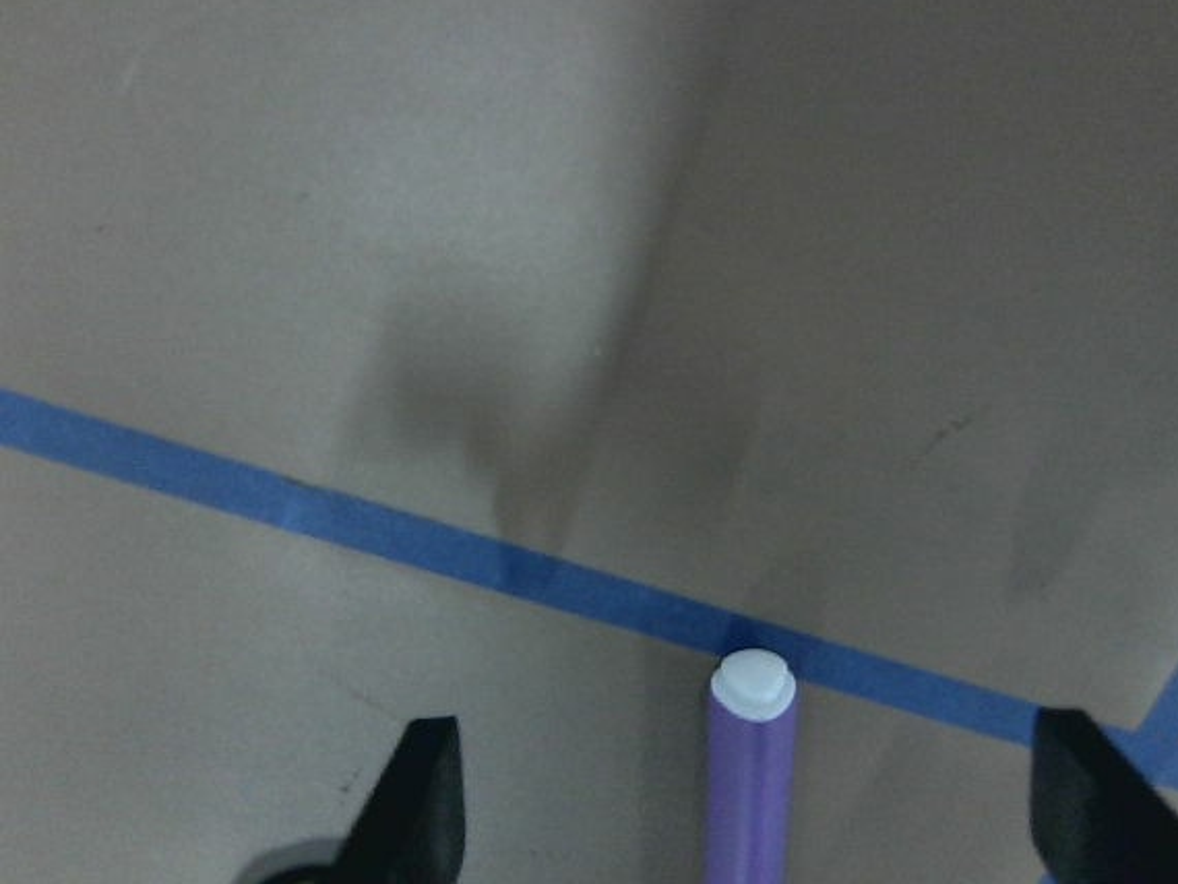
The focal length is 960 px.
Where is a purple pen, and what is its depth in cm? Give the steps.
Position in the image: (751, 703)
Endpoints: (710, 765), (792, 767)
Apparent size = √((792 - 710)² + (767 - 765)²) = 82 px
True size ≈ 1.5 cm
Distance = focal length · true size / apparent size = 960 · 1.5 / 82 = 17.6 cm
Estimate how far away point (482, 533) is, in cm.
16.7
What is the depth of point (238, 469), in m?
0.16
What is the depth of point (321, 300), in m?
0.15
